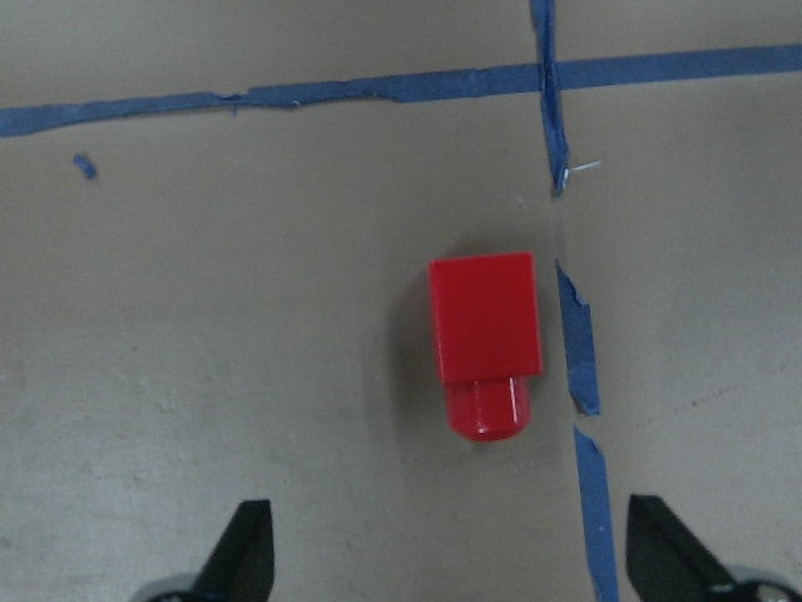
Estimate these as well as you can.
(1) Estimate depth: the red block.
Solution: I'd say 6.9 inches.
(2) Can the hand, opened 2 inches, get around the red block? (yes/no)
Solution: yes
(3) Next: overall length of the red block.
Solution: 2.2 inches, roughly.
